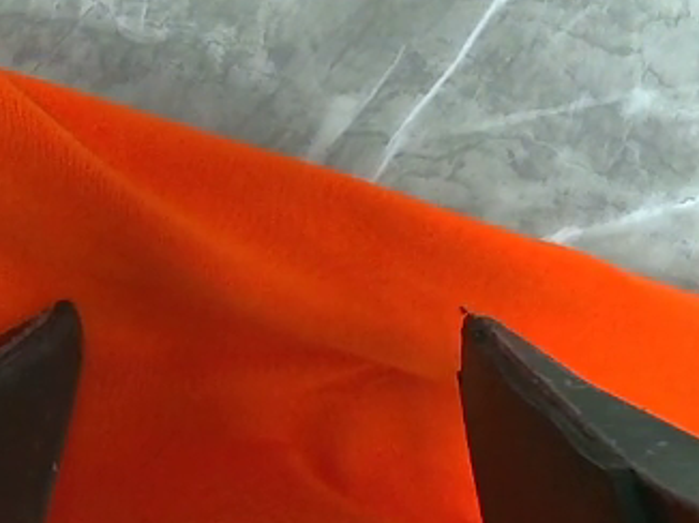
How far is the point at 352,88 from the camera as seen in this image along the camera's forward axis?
0.161m

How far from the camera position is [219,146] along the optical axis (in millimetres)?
151

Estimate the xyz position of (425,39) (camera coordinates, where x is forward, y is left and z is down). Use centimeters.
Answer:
(16.5, -1.5, -4.4)

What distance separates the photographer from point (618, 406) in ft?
0.338

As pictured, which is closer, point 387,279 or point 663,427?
point 663,427

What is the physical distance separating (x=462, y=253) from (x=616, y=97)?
5.0cm

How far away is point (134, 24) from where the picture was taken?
0.142 meters

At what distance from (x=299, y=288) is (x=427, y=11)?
0.059 meters

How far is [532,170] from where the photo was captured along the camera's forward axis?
0.183 m

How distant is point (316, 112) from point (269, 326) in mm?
42

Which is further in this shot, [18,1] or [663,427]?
[18,1]

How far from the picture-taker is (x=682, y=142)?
0.197 m

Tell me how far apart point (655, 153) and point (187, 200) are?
109 millimetres

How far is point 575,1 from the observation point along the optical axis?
17.6 centimetres

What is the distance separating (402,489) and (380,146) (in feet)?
0.250

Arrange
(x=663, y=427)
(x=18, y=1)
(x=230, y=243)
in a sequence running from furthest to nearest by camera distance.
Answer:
(x=230, y=243) → (x=18, y=1) → (x=663, y=427)

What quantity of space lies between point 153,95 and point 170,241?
0.026 meters

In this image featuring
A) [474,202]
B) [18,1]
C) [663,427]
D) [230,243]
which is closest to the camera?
[663,427]

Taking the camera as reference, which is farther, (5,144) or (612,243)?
(612,243)

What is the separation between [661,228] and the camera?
0.202 m

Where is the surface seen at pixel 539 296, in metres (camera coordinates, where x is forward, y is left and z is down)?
(0.187, -0.041, 0.008)

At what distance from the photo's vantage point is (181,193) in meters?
0.151

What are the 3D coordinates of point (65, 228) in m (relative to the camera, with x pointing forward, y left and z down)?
(0.144, 0.050, -0.006)
